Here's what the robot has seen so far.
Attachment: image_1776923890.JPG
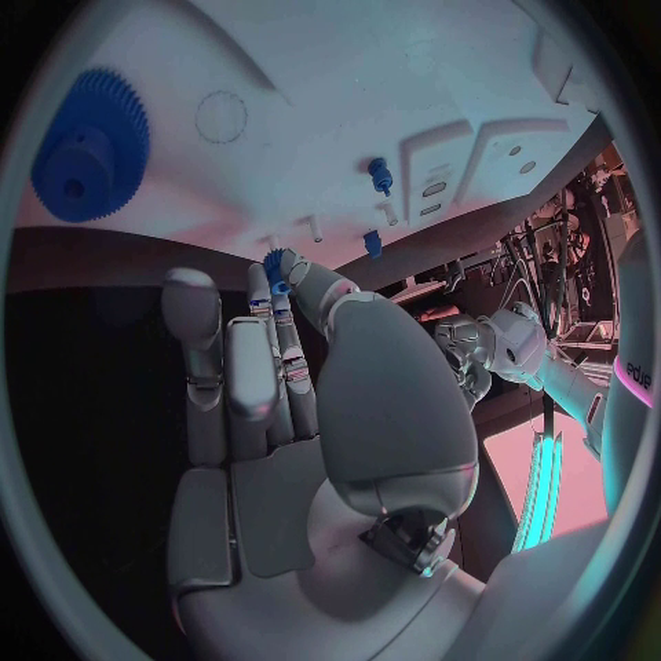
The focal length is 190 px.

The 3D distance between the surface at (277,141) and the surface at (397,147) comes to 7.6 centimeters.
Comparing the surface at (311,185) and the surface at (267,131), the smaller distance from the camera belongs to the surface at (267,131).
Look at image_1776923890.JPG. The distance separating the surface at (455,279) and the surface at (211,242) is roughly 146.7 centimeters.
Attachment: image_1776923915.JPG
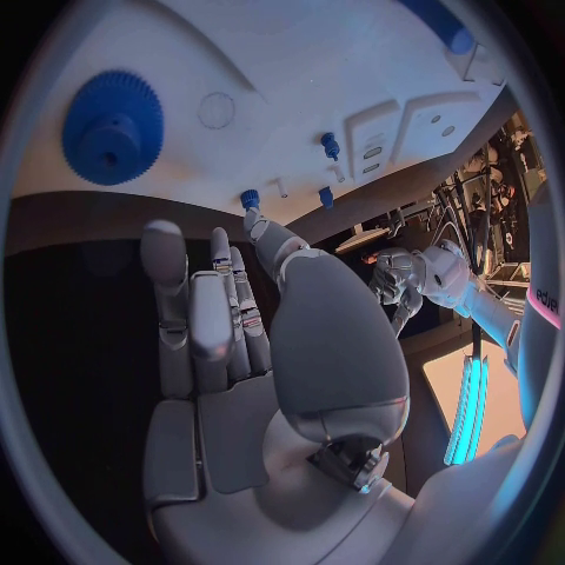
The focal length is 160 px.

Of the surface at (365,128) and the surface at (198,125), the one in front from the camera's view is the surface at (198,125).
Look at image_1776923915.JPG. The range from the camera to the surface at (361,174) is 19.1 centimeters.
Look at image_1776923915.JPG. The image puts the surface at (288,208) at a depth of 25.8 centimeters.
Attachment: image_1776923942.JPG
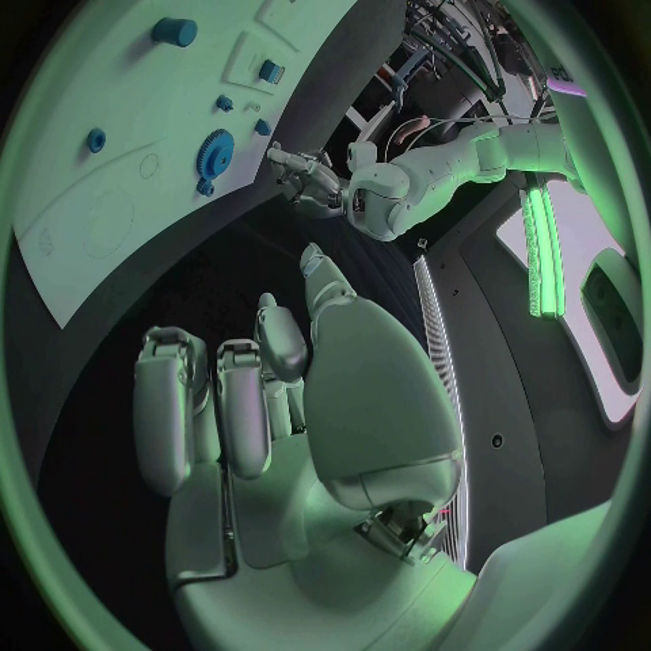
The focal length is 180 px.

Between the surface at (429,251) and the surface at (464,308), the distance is 136.4 centimeters.
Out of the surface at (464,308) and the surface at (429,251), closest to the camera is the surface at (464,308).
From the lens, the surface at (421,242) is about 254.3 centimeters away.
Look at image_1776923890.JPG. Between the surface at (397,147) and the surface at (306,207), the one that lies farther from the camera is the surface at (306,207).
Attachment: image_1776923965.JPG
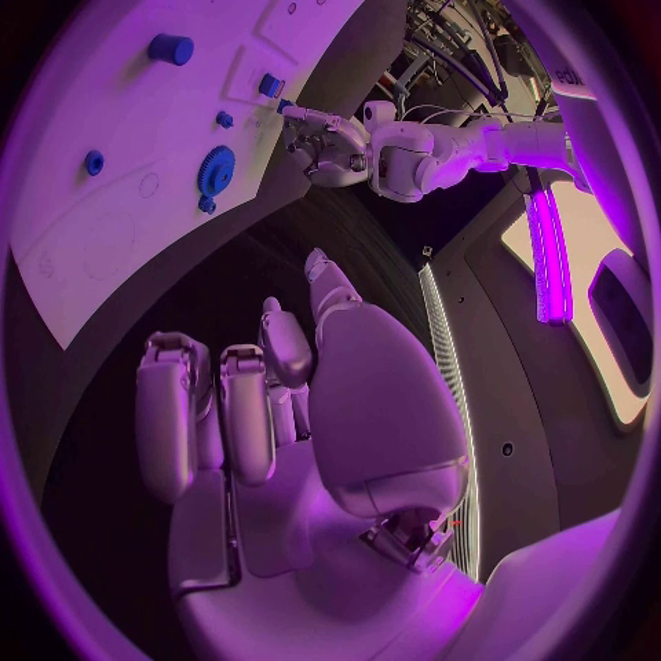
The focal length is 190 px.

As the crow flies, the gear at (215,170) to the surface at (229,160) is 2.4 centimeters.
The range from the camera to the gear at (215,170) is 17.6 centimeters.
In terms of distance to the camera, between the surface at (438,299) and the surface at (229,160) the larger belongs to the surface at (438,299).
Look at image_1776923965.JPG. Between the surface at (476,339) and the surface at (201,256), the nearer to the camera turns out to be the surface at (201,256).
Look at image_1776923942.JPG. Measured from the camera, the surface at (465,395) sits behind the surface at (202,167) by 93.1 centimeters.
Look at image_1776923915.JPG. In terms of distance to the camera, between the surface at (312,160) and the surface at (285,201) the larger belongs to the surface at (285,201).
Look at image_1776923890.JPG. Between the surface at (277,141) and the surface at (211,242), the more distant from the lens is the surface at (211,242).
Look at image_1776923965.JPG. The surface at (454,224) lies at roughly 232.5 centimeters from the camera.
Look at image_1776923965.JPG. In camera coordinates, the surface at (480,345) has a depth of 127.3 centimeters.
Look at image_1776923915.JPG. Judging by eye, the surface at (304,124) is 10.1 centimeters from the camera.
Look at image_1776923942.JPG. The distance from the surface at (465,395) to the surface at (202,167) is 167.6 centimeters.
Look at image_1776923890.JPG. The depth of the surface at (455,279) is 113.8 centimeters.
